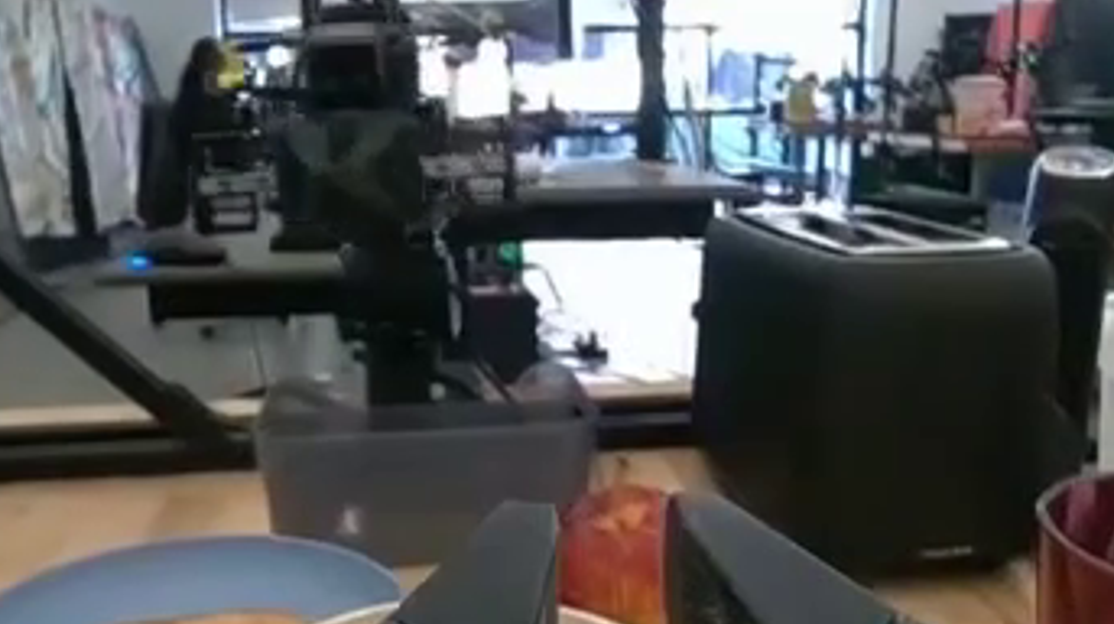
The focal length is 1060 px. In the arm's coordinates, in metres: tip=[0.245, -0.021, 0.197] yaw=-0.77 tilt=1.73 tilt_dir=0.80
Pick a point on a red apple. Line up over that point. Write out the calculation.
Red apple: pixel (612, 528)
Going straight down, the gripper lands: below the picture
Offset right in the picture: about 0.026 m
Offset up in the picture: about 0.298 m
Picture right, in the arm's axes = (cos(yaw), sin(yaw)) = (cos(-0.77), sin(-0.77)) = (0.718, -0.696)
Picture up, in the arm's axes = (-sin(yaw), cos(yaw)) = (0.696, 0.718)
Move = offset right * picture right + offset up * picture up = 0.026 * (0.718, -0.696) + 0.298 * (0.696, 0.718) = (0.226, 0.196) m
Target = tip + move = (0.245, -0.021) + (0.226, 0.196) = (0.471, 0.175) m
Length of the move = sqrt(0.226^2 + 0.196^2) = 0.299 m
Lined up before the move (within 0.02 m)? 0.299 >= 0.02, so no
